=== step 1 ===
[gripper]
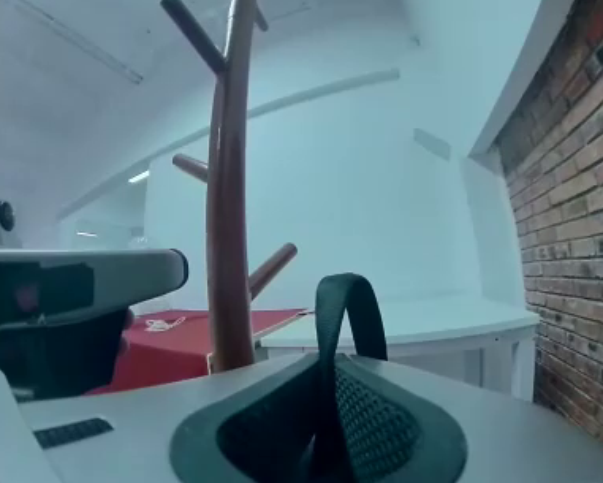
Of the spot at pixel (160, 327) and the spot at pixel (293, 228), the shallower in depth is the spot at pixel (160, 327).
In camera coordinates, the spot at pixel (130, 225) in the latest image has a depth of 2.24 m.
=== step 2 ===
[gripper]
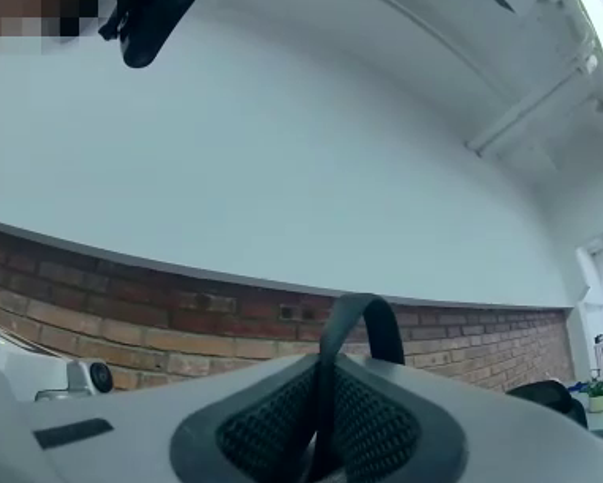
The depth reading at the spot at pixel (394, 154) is 1.09 m.
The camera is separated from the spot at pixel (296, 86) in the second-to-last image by 1.47 m.
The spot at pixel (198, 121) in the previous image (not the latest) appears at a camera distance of 1.80 m.
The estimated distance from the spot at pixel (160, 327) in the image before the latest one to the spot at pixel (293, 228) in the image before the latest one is 0.85 m.
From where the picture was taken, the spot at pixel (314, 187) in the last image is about 0.79 m away.
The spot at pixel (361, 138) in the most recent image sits 1.03 m from the camera.
